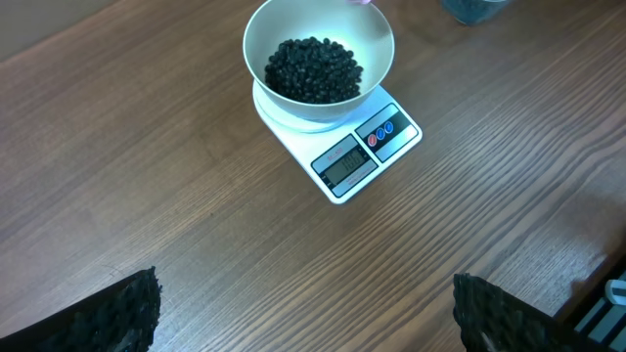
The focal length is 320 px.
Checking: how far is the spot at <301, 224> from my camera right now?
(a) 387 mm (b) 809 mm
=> (a) 387 mm
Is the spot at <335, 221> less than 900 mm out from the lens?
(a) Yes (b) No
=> (a) Yes
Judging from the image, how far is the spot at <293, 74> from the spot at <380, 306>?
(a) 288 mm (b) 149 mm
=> (a) 288 mm
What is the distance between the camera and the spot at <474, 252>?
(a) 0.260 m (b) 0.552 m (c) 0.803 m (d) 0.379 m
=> (d) 0.379 m
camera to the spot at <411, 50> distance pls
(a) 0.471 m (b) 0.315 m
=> (a) 0.471 m
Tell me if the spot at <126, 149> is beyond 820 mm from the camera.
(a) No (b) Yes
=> (a) No
